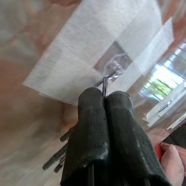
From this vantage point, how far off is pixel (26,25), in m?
Its depth is about 0.076 m.
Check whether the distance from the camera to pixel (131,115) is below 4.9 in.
Yes
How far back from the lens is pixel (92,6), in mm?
Around 86 mm.
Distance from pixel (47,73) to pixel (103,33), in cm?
4.5 cm or so.
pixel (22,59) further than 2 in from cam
Yes
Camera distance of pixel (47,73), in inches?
3.9 in from the camera.
